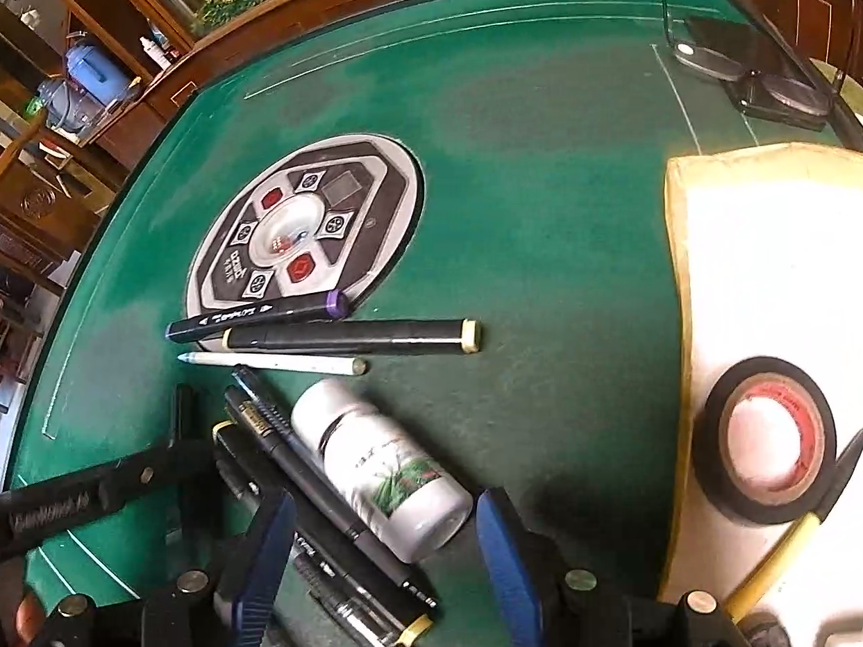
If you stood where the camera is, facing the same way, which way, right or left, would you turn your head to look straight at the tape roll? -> right
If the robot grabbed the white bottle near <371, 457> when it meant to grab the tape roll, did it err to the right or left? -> left
